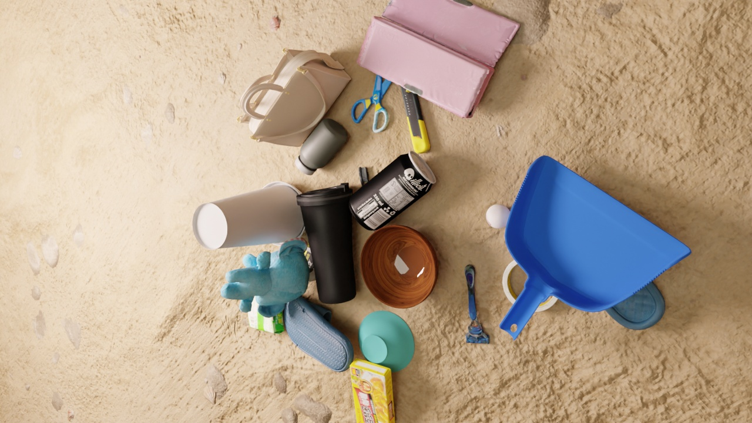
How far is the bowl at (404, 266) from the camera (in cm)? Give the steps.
Edge pixels: (401, 225), (401, 308)
True size across the view ≈ 14.9 cm
Size in the image = 308 - 225 = 83 px
Focal length ≈ 540 px
Depth = focal length · true size / size in the image = 540 · 14.9 / 83 = 96.9 cm
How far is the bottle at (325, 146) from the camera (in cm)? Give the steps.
Edge pixels: (340, 124), (301, 171)
True size across the view ≈ 11.8 cm
Size in the image = √((340 - 301)² + (171 - 124)²) = 61 px
Depth = focal length · true size / size in the image = 540 · 11.8 / 61 = 104.5 cm
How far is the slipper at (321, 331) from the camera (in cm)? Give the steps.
Edge pixels: (284, 311), (353, 355)
True size across the view ≈ 16.5 cm
Size in the image = √((353 - 284)² + (355 - 311)²) = 82 px
Depth = focal length · true size / size in the image = 540 · 16.5 / 82 = 108.7 cm
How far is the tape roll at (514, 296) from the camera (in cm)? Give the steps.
Edge pixels: (504, 270), (548, 309)
True size across the view ≈ 9.6 cm
Size in the image = √((548 - 504)² + (309 - 270)²) = 59 px
Depth = focal length · true size / size in the image = 540 · 9.6 / 59 = 87.9 cm
